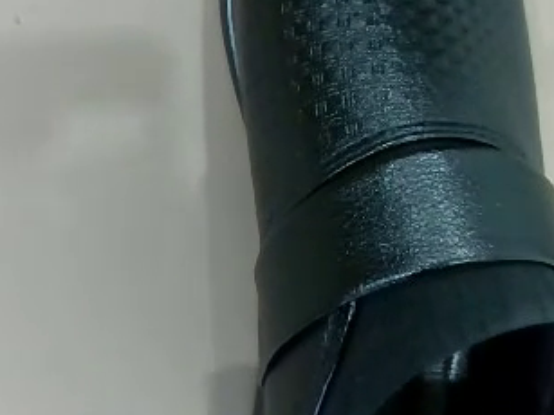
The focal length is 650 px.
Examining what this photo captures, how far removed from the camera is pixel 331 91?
129mm

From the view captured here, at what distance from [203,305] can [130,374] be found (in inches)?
1.26

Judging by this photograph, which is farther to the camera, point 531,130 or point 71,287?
point 71,287

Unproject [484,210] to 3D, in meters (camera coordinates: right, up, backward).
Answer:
(0.037, 0.000, -0.115)

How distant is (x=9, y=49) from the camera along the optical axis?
16.8 centimetres

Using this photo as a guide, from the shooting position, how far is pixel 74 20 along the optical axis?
17.2 cm

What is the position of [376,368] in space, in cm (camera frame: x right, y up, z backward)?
(1.8, -2.8, -11.2)

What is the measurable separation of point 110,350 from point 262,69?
0.336 ft

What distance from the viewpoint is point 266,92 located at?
0.470ft

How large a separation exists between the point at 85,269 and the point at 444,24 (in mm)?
121

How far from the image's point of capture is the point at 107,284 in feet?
0.62

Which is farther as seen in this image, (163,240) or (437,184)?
(163,240)

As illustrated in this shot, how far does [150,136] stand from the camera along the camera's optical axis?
0.606 feet

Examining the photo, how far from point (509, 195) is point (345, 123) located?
34 mm

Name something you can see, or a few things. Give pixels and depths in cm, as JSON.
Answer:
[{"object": "shoe", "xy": [390, 148], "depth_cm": 12.1}]

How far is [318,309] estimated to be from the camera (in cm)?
12.0

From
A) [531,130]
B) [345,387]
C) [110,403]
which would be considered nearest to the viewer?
[345,387]

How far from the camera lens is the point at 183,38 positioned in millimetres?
181
